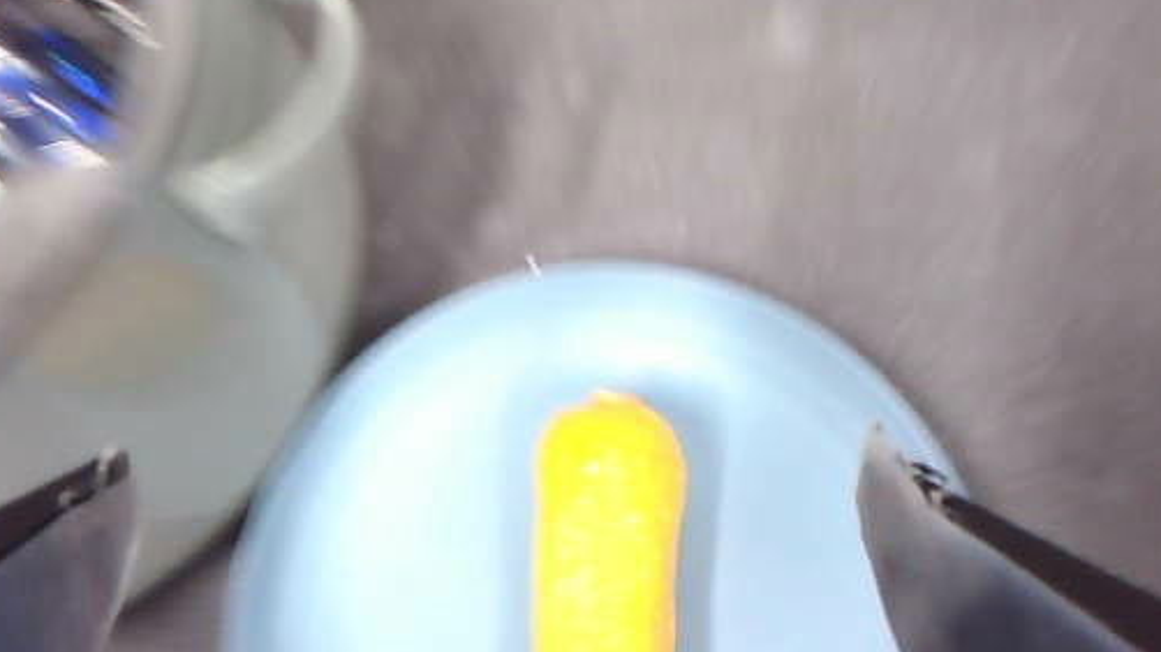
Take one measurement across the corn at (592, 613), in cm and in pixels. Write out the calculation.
Real span ≈ 3.7 cm
Opposite edges: (530, 610), (675, 618)
Span in pixels = √((675 - 530)² + (618 - 610)²) = 145 px
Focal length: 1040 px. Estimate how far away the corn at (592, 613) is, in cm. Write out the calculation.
Distance = focal length × real span / span in pixels = 1040 × 3.7 / 145 = 26.5 cm
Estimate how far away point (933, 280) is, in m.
0.32
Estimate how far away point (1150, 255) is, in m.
0.30
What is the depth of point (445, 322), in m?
0.32
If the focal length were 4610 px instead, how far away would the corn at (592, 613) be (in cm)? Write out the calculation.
Distance = focal length × real span / span in pixels = 4610 × 3.7 / 145 = 117.6 cm
